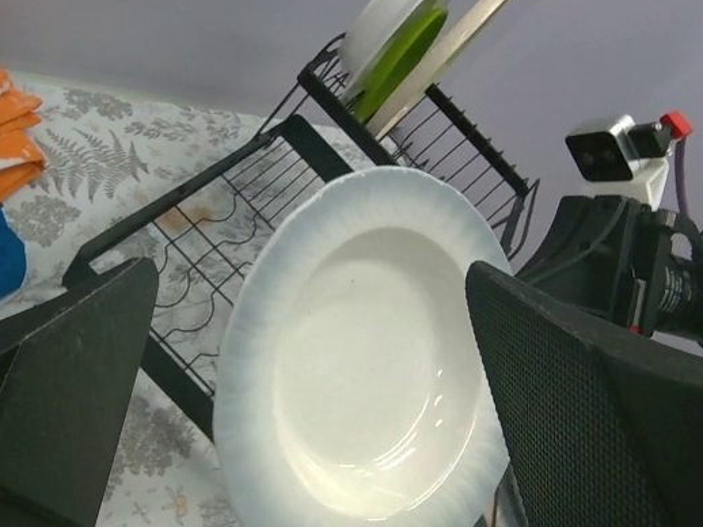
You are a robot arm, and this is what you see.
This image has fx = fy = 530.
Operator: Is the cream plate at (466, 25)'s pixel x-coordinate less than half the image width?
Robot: No.
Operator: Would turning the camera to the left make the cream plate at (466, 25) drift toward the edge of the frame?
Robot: Yes.
